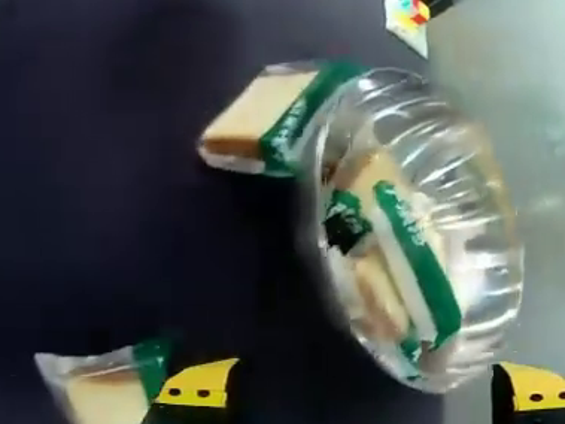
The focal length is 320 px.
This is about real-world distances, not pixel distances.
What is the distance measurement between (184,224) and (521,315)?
388 millimetres

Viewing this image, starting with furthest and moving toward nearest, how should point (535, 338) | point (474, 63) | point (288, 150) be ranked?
1. point (474, 63)
2. point (535, 338)
3. point (288, 150)

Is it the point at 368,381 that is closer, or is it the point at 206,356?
the point at 206,356

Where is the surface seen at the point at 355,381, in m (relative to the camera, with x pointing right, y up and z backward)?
(0.066, -0.174, -0.284)

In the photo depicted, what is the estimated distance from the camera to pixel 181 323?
229 mm

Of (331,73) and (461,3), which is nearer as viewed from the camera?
(331,73)

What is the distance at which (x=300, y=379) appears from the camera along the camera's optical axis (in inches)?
10.20

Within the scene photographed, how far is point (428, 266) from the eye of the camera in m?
0.226

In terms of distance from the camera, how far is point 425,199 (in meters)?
0.297

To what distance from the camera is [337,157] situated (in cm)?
27.3

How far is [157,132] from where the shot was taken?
255 millimetres

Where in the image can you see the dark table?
(52,150)

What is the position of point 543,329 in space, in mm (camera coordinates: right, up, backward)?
(296, -143, -256)

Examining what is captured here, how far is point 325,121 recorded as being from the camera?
17.8 cm

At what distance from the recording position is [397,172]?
29.3 centimetres

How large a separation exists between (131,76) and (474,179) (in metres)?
0.354

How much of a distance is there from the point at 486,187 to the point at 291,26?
31.1 centimetres

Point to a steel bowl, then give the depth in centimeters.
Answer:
[468,282], 26.2 centimeters

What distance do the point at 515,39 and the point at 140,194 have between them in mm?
600
